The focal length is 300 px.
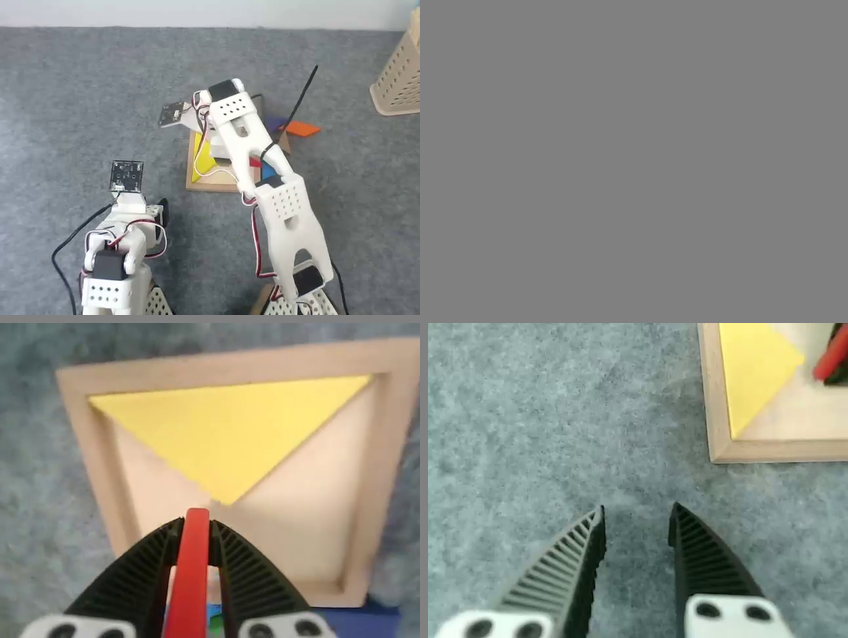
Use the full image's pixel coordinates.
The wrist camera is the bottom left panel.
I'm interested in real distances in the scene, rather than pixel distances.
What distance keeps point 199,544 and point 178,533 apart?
12mm

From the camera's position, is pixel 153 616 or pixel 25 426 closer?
pixel 153 616

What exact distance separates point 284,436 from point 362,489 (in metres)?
0.044

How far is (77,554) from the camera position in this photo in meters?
0.169

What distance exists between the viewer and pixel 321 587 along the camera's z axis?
15.6 cm

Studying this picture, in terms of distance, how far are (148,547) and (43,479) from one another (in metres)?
0.075

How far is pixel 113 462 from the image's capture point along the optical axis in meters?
0.135

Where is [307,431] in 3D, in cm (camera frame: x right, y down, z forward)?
(3.9, -1.8, 11.6)

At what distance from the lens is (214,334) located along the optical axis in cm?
10.6

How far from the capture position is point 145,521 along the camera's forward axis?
0.501 feet

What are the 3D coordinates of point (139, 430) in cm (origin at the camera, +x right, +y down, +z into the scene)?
(-2.8, -1.9, 12.2)

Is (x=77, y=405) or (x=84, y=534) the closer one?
(x=77, y=405)

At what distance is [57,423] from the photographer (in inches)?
5.10

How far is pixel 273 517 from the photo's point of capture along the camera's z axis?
144 millimetres

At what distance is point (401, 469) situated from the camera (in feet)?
0.416

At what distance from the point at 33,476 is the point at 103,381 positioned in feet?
0.214

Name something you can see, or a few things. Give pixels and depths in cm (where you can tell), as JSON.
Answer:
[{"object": "large yellow triangle", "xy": [223, 434]}, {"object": "square wooden tray", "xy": [99, 460], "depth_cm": 13.1}]
